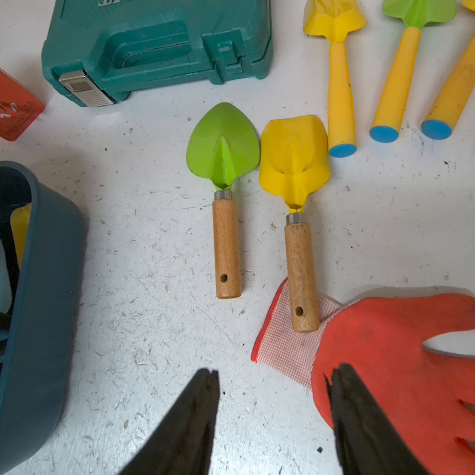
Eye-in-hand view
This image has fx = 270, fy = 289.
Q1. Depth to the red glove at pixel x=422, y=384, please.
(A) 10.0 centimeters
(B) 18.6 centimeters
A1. B

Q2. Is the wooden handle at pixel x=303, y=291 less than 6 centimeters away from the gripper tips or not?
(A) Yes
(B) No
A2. B

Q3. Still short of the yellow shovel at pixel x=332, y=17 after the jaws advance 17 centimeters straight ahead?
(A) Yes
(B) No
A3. A

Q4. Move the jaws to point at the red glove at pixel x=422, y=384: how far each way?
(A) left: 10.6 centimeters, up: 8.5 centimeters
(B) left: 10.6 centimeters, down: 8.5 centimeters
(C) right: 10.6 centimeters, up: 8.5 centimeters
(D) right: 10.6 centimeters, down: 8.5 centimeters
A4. D

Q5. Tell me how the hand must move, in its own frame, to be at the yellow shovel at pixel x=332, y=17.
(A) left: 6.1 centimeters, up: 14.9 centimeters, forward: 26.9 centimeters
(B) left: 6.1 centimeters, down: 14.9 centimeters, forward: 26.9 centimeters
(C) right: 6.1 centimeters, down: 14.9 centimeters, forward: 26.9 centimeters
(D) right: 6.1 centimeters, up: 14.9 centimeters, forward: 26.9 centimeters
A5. D

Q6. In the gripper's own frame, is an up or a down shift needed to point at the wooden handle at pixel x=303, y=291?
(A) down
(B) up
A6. A

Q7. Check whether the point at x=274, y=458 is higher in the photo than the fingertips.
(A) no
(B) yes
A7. A

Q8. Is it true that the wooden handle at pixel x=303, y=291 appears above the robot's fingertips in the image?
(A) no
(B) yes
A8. B

